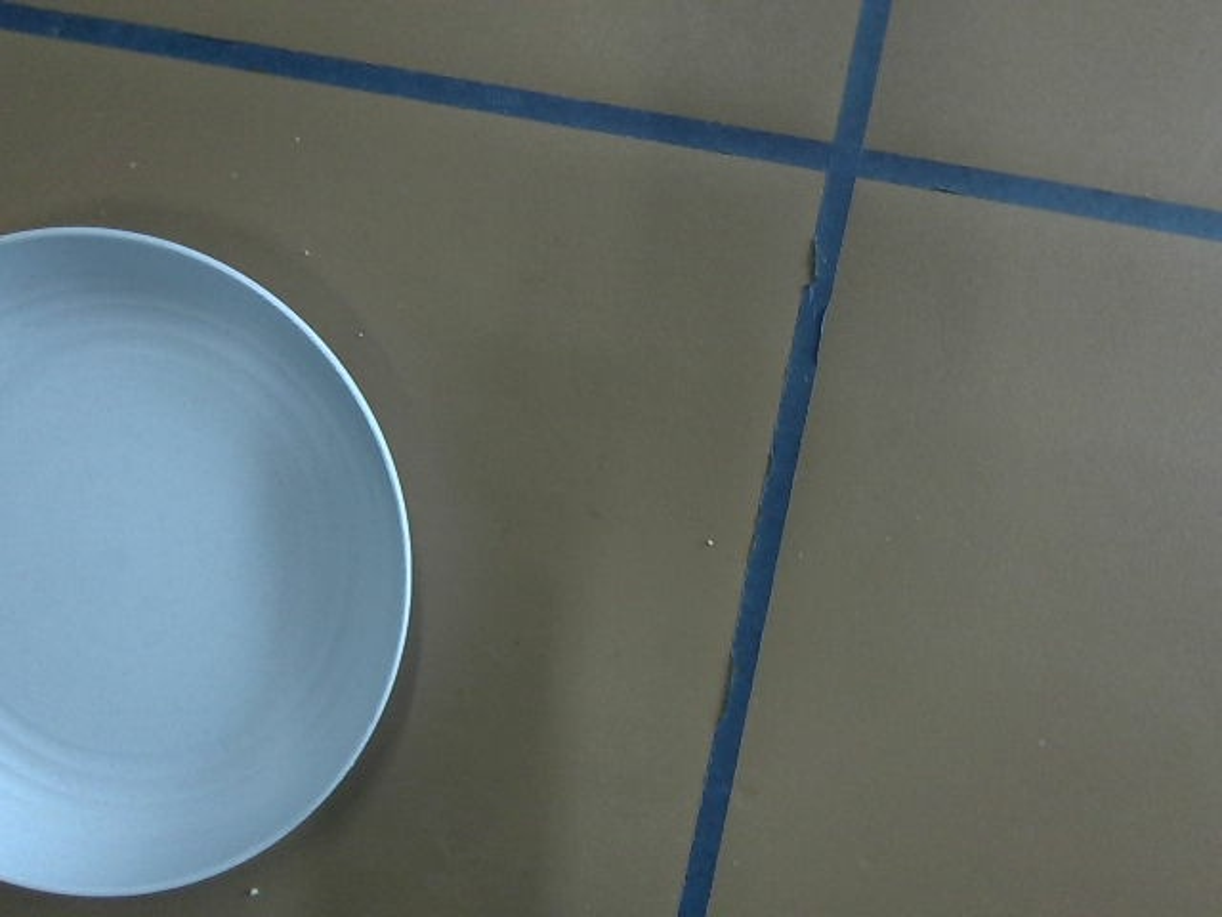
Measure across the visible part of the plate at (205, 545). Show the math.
Actual span ≈ 21.5 cm
Opposite edges: (205, 256), (205, 875)
Span in pixels = 875 - 256 = 619 px
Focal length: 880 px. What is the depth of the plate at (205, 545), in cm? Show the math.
Depth = focal length * actual span / span in pixels = 880 * 21.5 / 619 = 30.6 cm
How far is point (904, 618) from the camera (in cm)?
31.5
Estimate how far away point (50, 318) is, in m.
0.31
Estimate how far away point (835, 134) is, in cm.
30.8
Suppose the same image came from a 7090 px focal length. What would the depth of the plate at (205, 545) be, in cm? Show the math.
Depth = focal length * actual span / span in pixels = 7090 * 21.5 / 619 = 246.3 cm
